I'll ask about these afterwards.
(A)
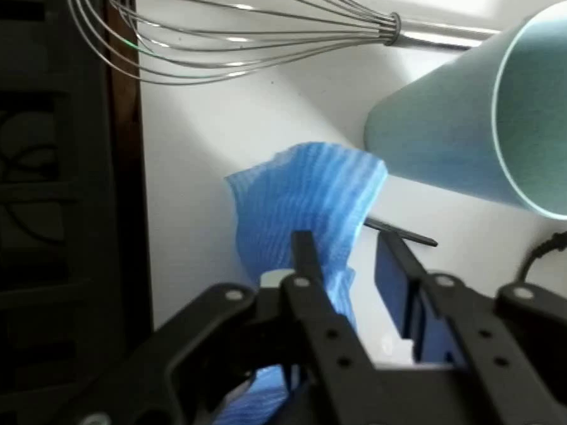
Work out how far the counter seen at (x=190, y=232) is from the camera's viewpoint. 10.8 inches
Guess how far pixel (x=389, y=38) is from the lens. 10.9 inches
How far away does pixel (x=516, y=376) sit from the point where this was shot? 3.4 inches
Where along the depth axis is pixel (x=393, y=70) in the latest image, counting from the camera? 12.1 inches
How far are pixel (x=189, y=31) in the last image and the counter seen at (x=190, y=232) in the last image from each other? 4.6 inches
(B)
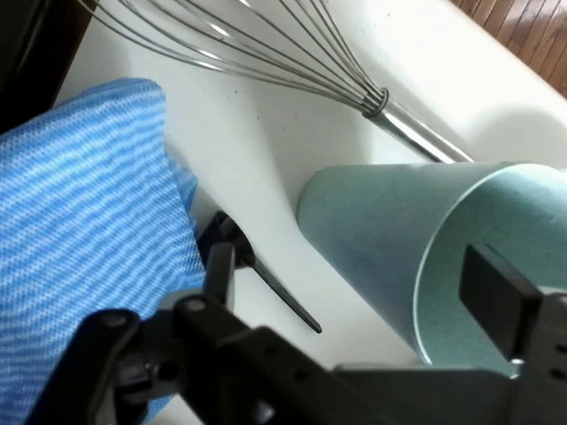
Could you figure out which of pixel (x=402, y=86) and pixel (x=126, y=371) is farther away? pixel (x=402, y=86)
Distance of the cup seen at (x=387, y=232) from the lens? 7.2 inches
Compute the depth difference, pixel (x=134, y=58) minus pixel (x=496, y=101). -3.7 inches
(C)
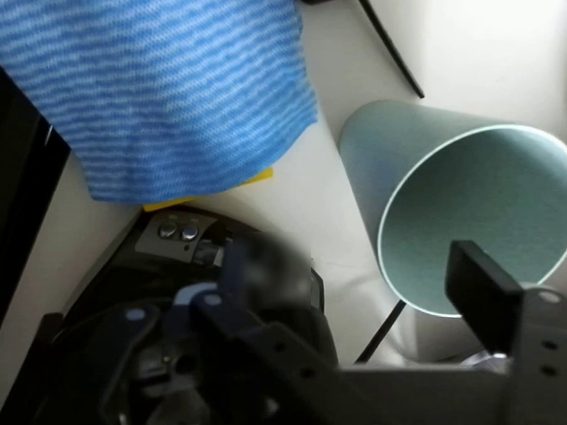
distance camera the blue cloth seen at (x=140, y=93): 8.7 inches
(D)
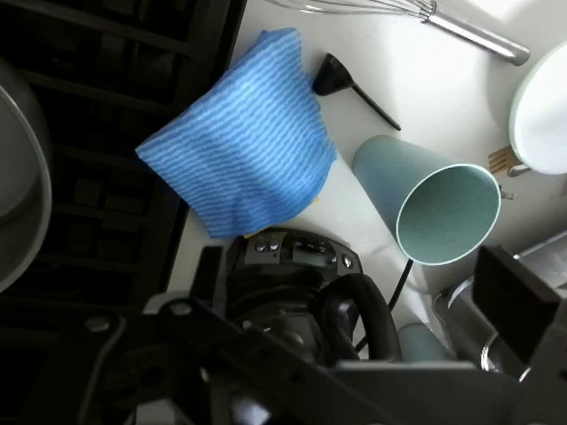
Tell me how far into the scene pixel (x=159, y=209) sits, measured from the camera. 16.1 inches
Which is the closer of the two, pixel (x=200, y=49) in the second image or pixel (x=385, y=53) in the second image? pixel (x=200, y=49) in the second image
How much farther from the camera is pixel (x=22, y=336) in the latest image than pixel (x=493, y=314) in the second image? 11.0 inches
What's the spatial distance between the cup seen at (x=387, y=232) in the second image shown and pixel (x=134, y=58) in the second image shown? 5.8 inches
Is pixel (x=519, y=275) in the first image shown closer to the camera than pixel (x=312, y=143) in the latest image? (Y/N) Y
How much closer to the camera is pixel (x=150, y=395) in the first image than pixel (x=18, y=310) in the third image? 9.7 inches
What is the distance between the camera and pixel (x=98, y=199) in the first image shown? 8.9 inches
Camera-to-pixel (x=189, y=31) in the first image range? 10.3 inches
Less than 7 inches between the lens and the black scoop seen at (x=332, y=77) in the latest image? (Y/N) N
